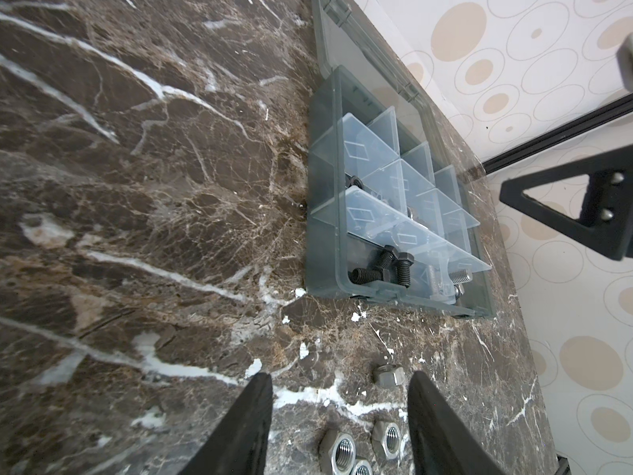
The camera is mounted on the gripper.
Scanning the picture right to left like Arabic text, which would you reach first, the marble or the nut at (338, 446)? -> the nut
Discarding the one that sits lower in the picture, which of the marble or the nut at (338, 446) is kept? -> the marble
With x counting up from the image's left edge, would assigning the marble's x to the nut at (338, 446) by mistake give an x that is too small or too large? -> too small
